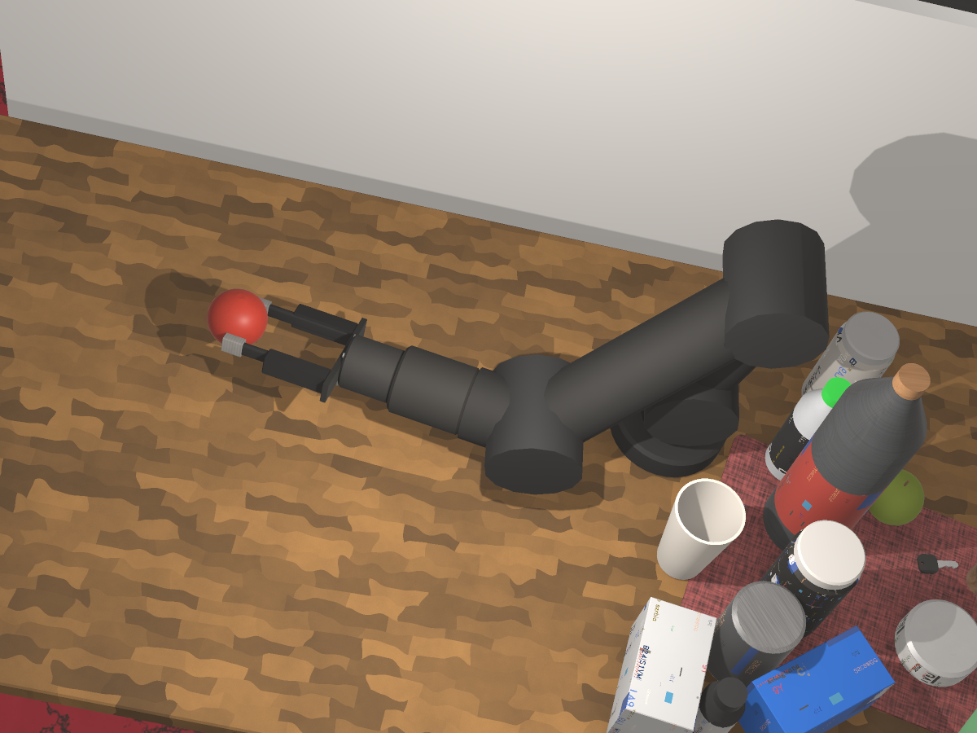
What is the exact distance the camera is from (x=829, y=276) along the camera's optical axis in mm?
2058

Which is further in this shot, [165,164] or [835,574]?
[165,164]

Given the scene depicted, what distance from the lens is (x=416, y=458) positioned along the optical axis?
1.734 meters

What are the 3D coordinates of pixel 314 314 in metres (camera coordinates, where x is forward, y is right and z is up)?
(1.698, -0.178, 0.053)

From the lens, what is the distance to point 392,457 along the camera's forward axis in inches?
68.10

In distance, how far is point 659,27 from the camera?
1734 millimetres

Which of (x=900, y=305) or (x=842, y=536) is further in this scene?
(x=900, y=305)

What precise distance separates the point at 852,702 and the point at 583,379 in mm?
404

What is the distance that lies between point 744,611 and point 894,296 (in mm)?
645

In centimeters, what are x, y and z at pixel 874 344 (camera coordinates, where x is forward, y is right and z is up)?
(173.3, 40.4, 2.3)

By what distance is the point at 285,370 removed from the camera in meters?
1.629

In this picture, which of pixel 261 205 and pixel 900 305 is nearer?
pixel 261 205

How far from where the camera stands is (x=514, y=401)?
1617 millimetres

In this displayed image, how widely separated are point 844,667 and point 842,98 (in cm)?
60.9

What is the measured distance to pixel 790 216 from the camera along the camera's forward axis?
1.969 m

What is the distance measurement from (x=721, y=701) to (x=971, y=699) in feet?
1.028

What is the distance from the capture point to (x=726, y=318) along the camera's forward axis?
1.549 m
